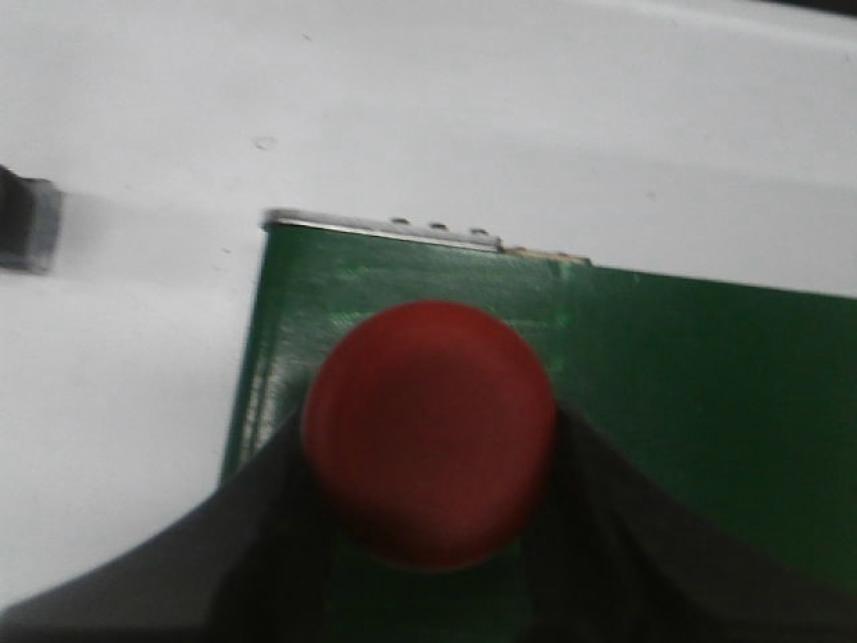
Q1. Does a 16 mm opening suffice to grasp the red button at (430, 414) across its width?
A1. no

